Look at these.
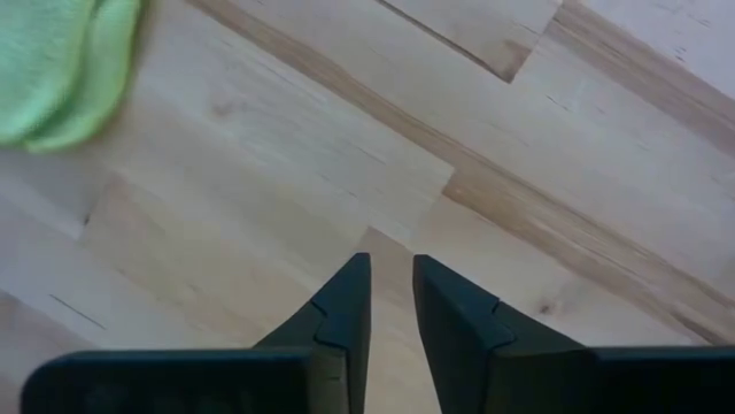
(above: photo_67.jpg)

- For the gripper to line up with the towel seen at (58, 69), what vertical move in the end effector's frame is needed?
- Approximately 5.5 centimetres up.
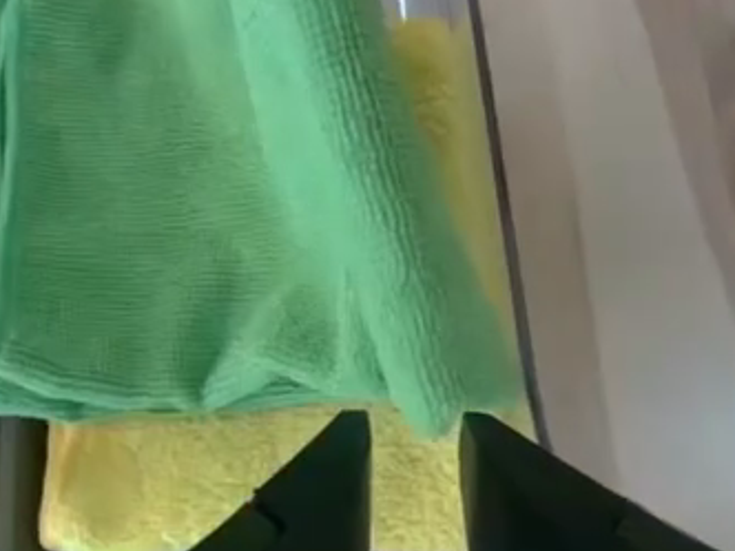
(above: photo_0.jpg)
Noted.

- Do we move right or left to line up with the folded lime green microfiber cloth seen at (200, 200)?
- Should be left.
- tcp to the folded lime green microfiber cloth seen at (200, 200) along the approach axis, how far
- 12.3 centimetres along the approach axis.
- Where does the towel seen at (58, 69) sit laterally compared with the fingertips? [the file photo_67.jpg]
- Should be 15.8 centimetres left.
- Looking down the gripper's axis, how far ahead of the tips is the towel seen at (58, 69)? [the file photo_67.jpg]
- The towel seen at (58, 69): 9.2 centimetres.
